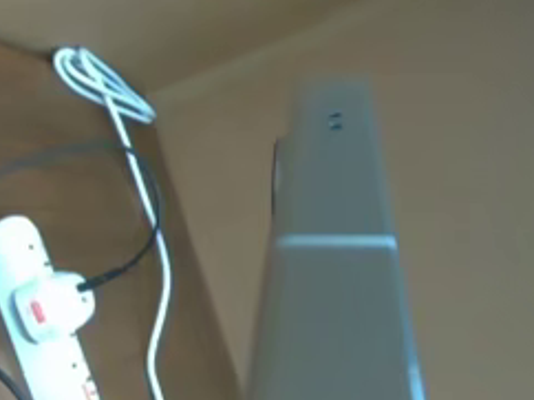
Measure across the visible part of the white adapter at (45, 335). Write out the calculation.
Physical span: about 5.8 cm
Edges: (14, 347), (85, 322)
Span in pixels = sqrt((85 - 14)^2 + (347 - 322)^2) = 75 px
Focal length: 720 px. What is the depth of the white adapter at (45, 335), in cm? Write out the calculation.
Depth = focal length * physical span / span in pixels = 720 * 5.8 / 75 = 55.7 cm
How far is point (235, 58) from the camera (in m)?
0.943
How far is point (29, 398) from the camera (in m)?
0.569
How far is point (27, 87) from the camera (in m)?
0.718
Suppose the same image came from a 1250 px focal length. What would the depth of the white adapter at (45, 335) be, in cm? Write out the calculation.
Depth = focal length * physical span / span in pixels = 1250 * 5.8 / 75 = 96.7 cm
